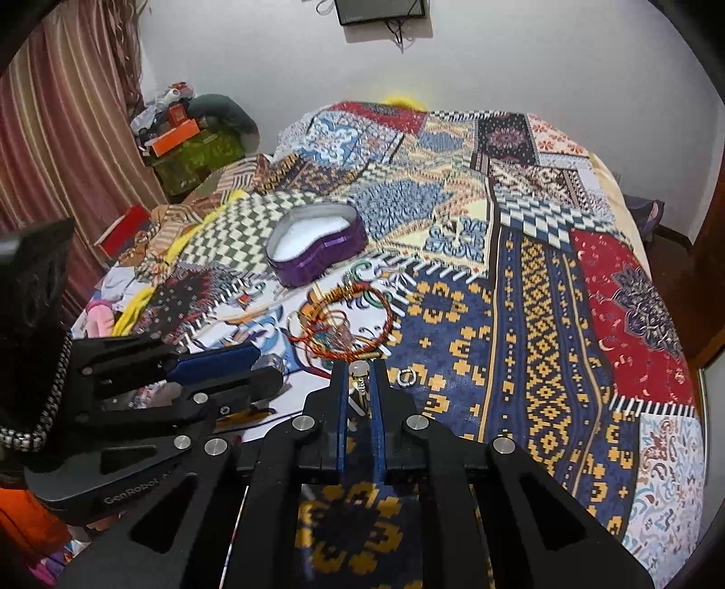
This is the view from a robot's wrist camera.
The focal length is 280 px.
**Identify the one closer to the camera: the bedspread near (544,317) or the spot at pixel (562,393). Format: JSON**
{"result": "spot at pixel (562,393)"}

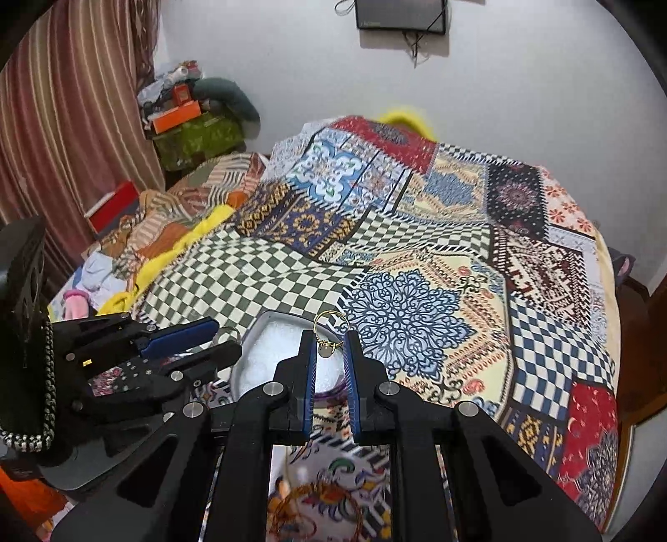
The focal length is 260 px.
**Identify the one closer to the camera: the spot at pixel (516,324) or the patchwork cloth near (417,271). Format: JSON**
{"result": "spot at pixel (516,324)"}

